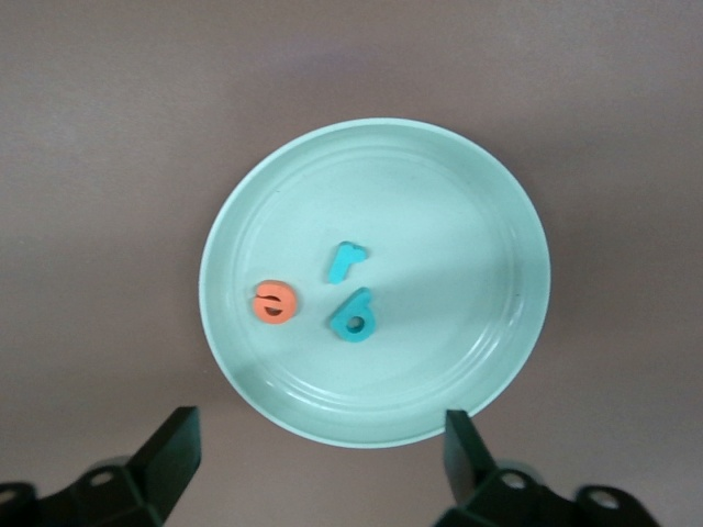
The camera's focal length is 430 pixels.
does the gripper need to shift left to line up with the green plate at (461, 253)
(Y/N)
N
how far till the fingertips are even with the green plate at (461, 253)
(Unit: centimeters) Leave out the unit.
9.7
In the tool frame, what's the up-or-down component of the offset to the green plate at (461, 253) from the tool axis in centimeters?
5.6 up
